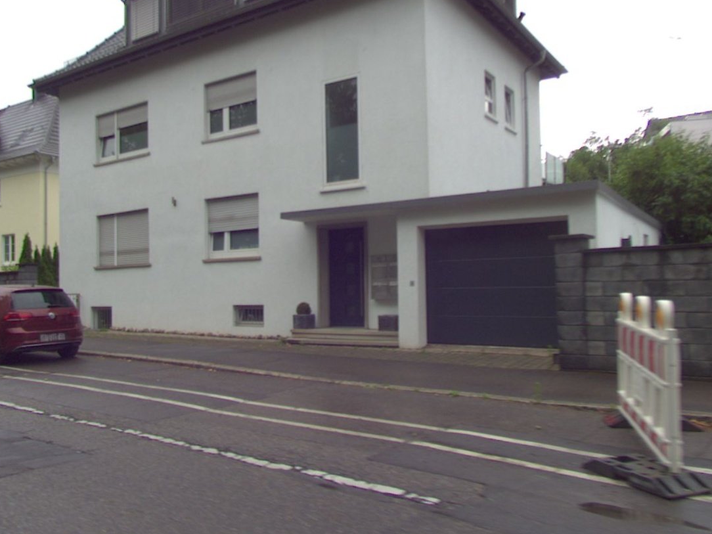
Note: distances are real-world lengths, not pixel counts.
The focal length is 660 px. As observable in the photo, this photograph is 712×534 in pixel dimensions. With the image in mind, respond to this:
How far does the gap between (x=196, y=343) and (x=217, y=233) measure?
3282 mm

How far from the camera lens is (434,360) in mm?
10992

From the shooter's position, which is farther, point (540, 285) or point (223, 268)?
point (223, 268)

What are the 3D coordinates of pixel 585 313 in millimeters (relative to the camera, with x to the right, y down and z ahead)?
(3184, 638, 9499)

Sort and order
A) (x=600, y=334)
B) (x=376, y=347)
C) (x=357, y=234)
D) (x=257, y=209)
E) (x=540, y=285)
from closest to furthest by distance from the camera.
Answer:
(x=600, y=334), (x=540, y=285), (x=376, y=347), (x=357, y=234), (x=257, y=209)

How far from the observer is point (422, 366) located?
1039 centimetres

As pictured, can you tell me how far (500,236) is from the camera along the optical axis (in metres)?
11.9

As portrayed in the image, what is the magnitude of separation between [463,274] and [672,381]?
7.30 m

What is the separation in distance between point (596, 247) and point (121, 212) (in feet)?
43.5

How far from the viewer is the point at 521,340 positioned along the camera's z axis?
1169 centimetres

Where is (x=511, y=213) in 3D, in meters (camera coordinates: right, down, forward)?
(2.62, -0.90, 11.49)

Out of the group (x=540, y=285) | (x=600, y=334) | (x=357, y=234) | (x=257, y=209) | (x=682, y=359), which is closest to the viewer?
(x=682, y=359)

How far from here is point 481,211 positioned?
11.8m

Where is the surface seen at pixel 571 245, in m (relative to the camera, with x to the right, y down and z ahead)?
(3.04, -0.30, 9.62)

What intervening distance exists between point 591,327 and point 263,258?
317 inches

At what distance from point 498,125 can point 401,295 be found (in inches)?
257

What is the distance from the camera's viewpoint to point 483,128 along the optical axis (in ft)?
52.3

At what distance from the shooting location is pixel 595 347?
946cm

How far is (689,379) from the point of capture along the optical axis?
4.84 m

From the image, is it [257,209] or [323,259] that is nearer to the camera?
[323,259]

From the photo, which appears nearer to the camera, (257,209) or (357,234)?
(357,234)

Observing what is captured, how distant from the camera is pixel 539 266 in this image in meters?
11.5

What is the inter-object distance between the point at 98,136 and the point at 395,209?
10.6 metres
